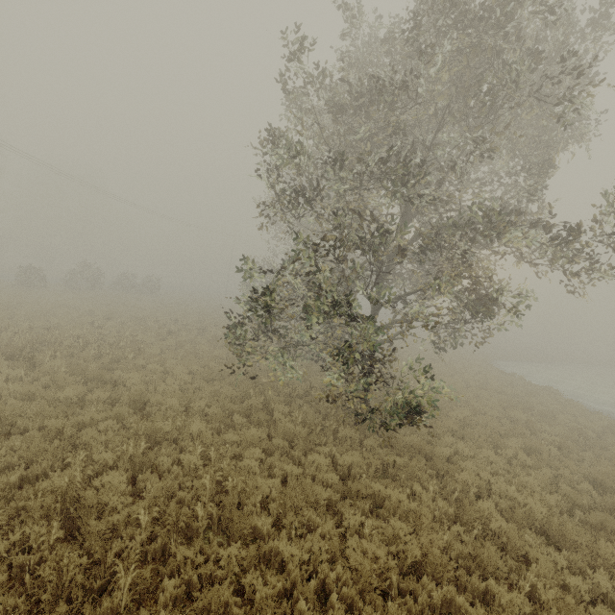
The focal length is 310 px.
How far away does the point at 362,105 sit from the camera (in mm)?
7977

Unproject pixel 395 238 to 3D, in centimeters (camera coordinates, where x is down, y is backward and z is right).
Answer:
(-180, -806, 231)

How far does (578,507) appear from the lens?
8531 mm

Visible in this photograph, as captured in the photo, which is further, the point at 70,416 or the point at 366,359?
the point at 366,359

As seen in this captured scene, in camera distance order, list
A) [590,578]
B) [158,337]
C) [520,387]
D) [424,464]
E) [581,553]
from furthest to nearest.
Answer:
[520,387] > [158,337] > [424,464] > [581,553] > [590,578]

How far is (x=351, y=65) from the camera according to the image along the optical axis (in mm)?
9984

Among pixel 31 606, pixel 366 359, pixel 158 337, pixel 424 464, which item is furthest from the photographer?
pixel 158 337

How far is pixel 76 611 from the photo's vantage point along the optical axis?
4172 millimetres

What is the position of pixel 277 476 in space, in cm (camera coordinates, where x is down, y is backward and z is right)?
(413, -754, -74)

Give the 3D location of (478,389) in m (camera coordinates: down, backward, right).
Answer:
(4.73, -17.70, 9.82)

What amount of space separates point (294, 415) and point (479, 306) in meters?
7.10

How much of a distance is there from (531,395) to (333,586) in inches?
782

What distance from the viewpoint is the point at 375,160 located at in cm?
659

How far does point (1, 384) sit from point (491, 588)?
44.3 feet

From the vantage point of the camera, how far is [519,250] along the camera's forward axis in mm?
8500

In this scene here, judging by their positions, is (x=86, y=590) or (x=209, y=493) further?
(x=209, y=493)

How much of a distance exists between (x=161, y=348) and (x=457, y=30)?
1682 centimetres

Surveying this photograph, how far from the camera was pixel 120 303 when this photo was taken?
29.0 meters

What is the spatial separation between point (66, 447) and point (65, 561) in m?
3.96

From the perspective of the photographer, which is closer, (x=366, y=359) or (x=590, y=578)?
(x=590, y=578)
